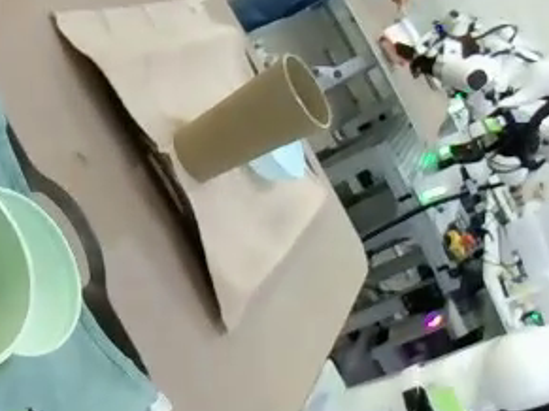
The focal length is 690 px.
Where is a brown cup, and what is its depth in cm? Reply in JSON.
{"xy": [282, 106], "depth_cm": 67.5}
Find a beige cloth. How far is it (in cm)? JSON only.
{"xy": [168, 59], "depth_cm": 83.0}
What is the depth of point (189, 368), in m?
0.615
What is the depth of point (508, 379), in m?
0.859
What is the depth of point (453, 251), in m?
2.354
